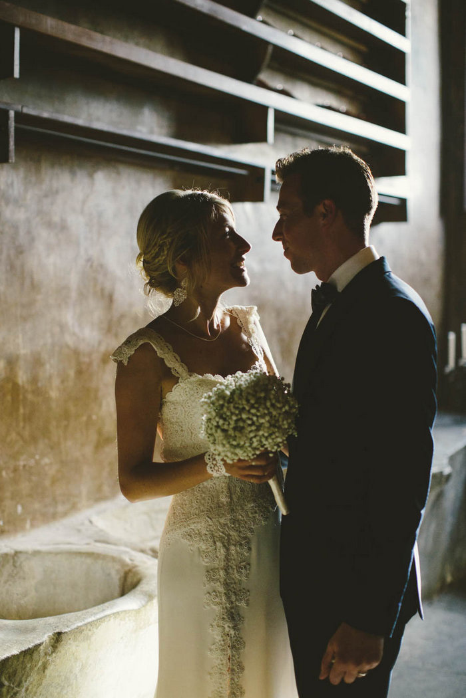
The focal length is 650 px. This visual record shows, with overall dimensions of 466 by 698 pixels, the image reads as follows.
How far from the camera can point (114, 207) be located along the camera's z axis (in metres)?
3.20

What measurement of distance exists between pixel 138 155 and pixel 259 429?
2155 millimetres

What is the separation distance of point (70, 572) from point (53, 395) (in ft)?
2.72

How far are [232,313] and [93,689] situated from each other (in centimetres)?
128

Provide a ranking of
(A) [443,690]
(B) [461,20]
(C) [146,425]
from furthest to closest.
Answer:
1. (B) [461,20]
2. (A) [443,690]
3. (C) [146,425]

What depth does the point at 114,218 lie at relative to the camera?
126 inches

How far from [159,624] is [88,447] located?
141cm

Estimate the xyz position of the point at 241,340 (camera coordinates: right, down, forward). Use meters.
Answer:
(0.03, -0.03, 2.15)

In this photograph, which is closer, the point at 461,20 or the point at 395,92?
the point at 395,92

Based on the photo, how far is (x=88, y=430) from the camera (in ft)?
10.4

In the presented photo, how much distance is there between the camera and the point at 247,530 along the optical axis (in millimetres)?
1870

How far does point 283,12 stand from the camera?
4.39 metres

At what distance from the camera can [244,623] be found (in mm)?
1812

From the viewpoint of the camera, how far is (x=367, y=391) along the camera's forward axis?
1485 millimetres

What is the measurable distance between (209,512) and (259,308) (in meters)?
2.54

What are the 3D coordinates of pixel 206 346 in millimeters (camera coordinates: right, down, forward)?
(-82, -7, 2041)

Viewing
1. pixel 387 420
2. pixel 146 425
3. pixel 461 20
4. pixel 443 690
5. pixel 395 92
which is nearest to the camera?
pixel 387 420

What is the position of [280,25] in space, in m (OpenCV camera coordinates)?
(0.32, -2.17, 4.38)

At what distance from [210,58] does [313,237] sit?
2.29 metres

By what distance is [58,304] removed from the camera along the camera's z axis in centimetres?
295

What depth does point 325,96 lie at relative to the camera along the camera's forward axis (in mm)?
4836

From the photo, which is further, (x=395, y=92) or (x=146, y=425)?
(x=395, y=92)

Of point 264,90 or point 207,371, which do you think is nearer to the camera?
point 207,371
